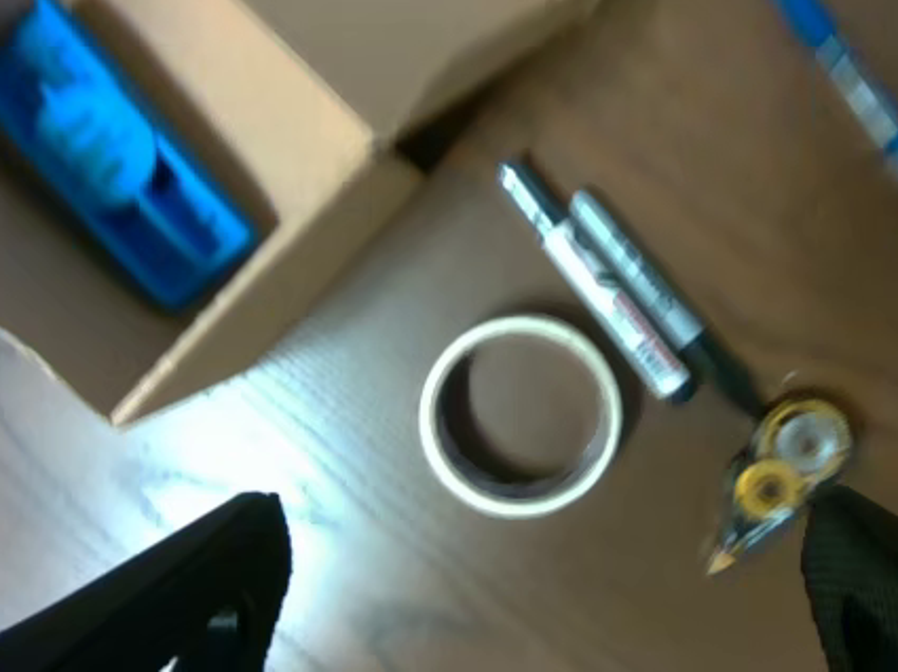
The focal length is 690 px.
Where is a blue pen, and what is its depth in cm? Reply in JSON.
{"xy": [890, 129], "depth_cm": 31.8}
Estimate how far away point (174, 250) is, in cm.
30.9
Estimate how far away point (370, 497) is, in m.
0.34
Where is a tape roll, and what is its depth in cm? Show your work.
Pixel: (499, 499)
Endpoints: (450, 346), (592, 487)
Size in the image = sqrt((592 - 450)^2 + (487 - 346)^2) = 200 px
Actual size: about 9.1 cm
Depth = focal length * actual size / size in the image = 690 * 9.1 / 200 = 31.4 cm
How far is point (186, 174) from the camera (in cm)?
30.2
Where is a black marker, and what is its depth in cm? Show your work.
Pixel: (717, 364)
Endpoints: (571, 201), (762, 416)
Size in the image = sqrt((762 - 571)^2 + (416 - 201)^2) = 288 px
Actual size: about 13.6 cm
Depth = focal length * actual size / size in the image = 690 * 13.6 / 288 = 32.6 cm
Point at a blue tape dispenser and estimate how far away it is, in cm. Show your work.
Pixel: (161, 218)
Endpoints: (8, 42), (214, 280)
Size in the image = sqrt((214 - 8)^2 + (280 - 42)^2) = 315 px
Actual size: about 14.8 cm
Depth = focal length * actual size / size in the image = 690 * 14.8 / 315 = 32.4 cm
